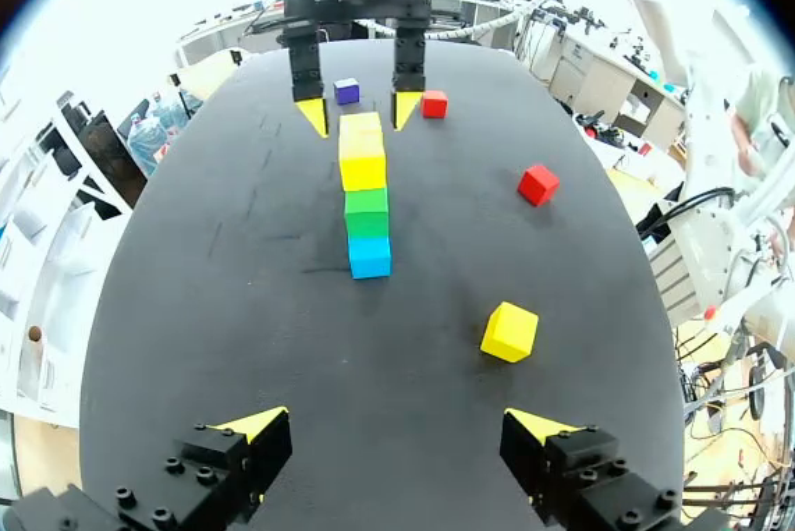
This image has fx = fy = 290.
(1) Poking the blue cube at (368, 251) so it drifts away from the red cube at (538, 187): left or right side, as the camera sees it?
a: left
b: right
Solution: b
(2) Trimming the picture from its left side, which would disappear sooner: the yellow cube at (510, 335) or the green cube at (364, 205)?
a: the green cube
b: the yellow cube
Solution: a
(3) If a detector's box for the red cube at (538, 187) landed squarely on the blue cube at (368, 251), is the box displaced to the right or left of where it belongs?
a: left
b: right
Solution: a
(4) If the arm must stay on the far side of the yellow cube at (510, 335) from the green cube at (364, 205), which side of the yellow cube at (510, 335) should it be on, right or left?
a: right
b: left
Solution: a
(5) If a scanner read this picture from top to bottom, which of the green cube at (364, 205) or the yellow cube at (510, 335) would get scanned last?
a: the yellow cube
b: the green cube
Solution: a
